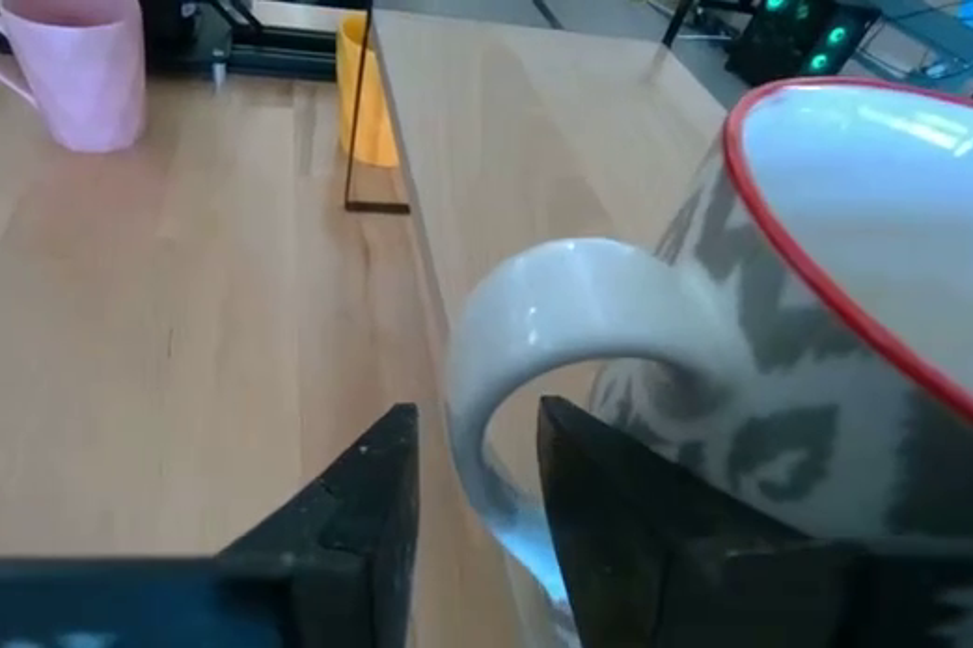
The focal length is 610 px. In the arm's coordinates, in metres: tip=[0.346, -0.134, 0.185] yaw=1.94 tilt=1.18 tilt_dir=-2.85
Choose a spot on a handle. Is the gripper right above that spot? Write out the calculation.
Handle: at (481, 490)
Where the gripper would land: (468, 439)
Gap right in the image ~ 0.001 m
Gap up in the image ~ -0.012 m
Image right, in the arm's axes = (cos(yaw), sin(yaw)) = (cos(1.94), sin(1.94)) = (-0.361, 0.933)
Image up, in the arm's axes = (-sin(yaw), cos(yaw)) = (-0.933, -0.361)
Move = gap right * image right + gap up * image up = 0.001 * (-0.361, 0.933) + (-0.012) * (-0.933, -0.361) = (0.011, 0.005) m
Target = tip + move = (0.346, -0.134) + (0.011, 0.005) = (0.357, -0.129) m
Length of the move = sqrt(0.011**2 + 0.005**2) = 0.012 m
Lined up (within 0.02 m)? 0.012 < 0.02, so yes
